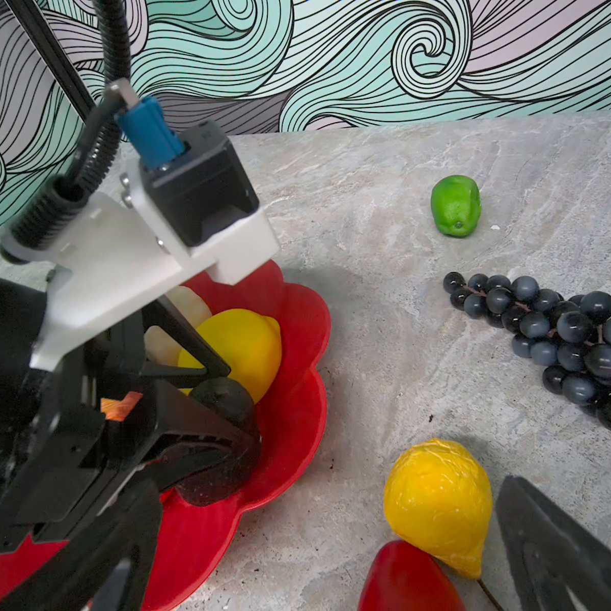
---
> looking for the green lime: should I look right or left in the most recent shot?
right
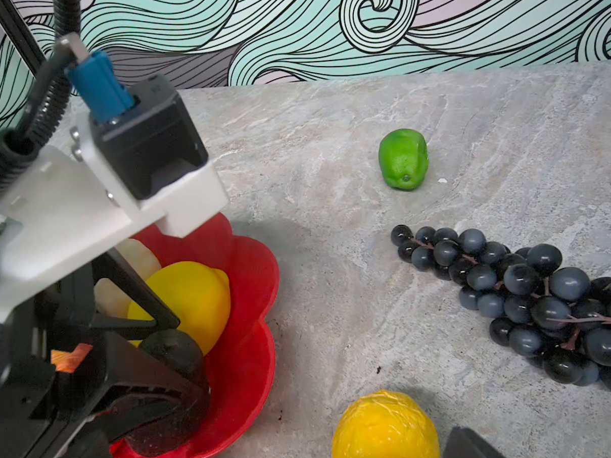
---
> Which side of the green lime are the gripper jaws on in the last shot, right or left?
left
